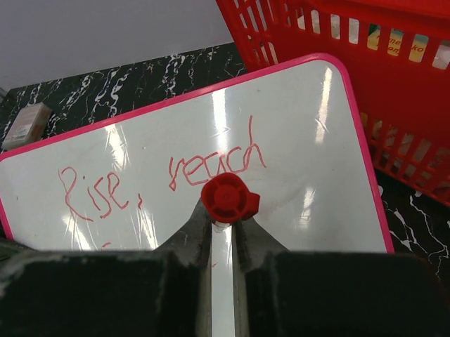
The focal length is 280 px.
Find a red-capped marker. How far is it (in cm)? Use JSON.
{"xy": [227, 198], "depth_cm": 8.5}
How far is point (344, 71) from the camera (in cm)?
22.3
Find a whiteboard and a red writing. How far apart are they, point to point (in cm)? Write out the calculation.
Whiteboard: pixel (114, 182), depth ≈ 25.7 cm
Red writing: pixel (190, 166), depth ≈ 24.8 cm
Offset in the image plane ≈ 7.3 cm
Depth offset = 25.7 - 24.8 = 0.9 cm
Total distance = √(offset in the image plane² + depth offset²) = √(7.3² + 0.9²) = 7.4 cm
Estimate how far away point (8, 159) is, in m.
0.267
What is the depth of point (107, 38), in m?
0.595
